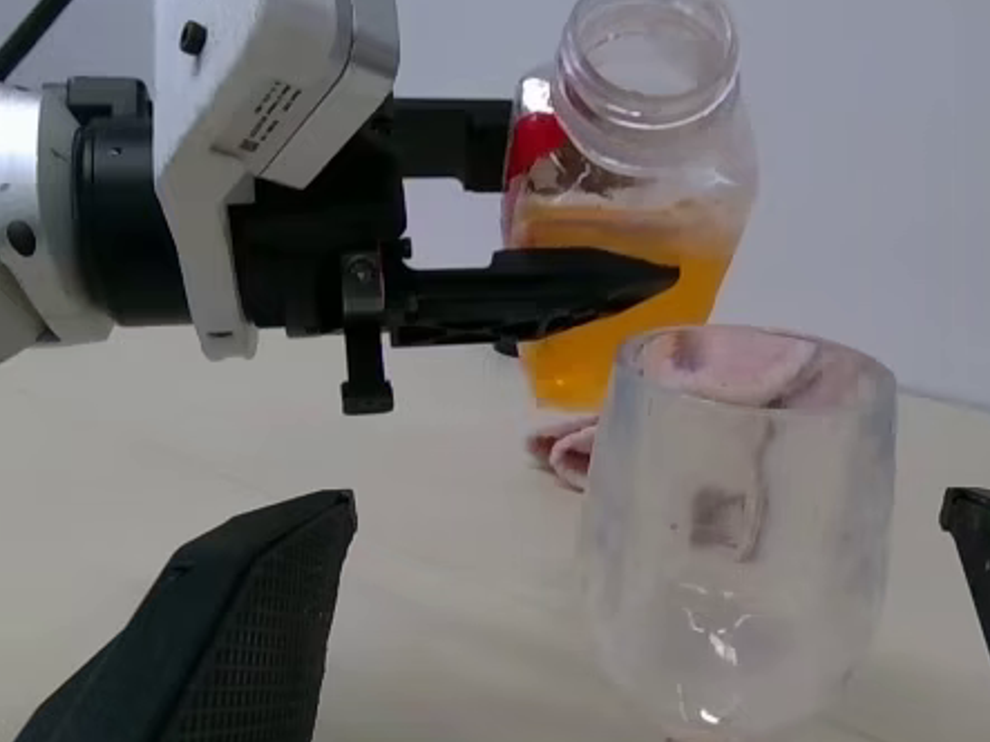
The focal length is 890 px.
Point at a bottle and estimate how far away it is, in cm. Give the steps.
Location: (629, 148)
Edges: (506, 189), (754, 189)
Span in the image = 754 - 506 = 248 px
Physical span: about 6.3 cm
Distance = focal length * physical span / span in the image = 890 * 6.3 / 248 = 22.6 cm
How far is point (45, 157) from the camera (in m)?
0.18
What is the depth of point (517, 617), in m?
0.38
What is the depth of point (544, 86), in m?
0.22
